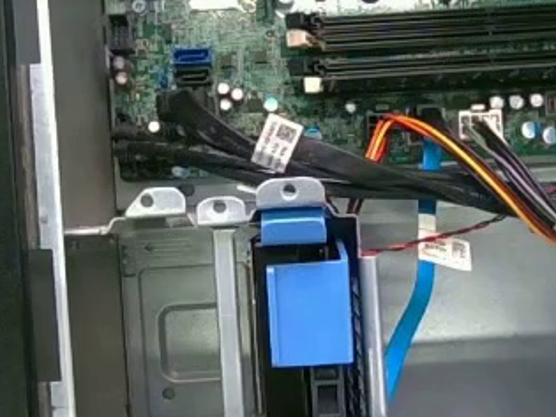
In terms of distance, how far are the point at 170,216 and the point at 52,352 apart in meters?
0.043

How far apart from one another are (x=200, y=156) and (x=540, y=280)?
179 mm

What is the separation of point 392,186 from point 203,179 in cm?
9.9

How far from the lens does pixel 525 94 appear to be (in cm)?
31.4

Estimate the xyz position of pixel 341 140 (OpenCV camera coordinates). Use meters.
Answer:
(0.029, -0.031, 0.319)

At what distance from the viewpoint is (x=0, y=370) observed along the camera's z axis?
6.38 inches

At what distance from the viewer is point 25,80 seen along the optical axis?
0.168 m

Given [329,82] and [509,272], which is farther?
[509,272]

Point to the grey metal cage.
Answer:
[168,350]

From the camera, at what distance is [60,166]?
172mm

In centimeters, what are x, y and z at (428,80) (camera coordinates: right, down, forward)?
(6.5, -5.6, 30.5)

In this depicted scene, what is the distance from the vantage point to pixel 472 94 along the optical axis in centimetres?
31.1

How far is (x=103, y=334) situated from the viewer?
0.288m

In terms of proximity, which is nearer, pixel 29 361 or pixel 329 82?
pixel 29 361

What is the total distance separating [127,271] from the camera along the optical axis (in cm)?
33.2

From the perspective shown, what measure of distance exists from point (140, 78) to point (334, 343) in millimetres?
185

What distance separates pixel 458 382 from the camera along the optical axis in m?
0.335

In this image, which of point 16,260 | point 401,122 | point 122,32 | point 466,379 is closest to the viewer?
point 16,260
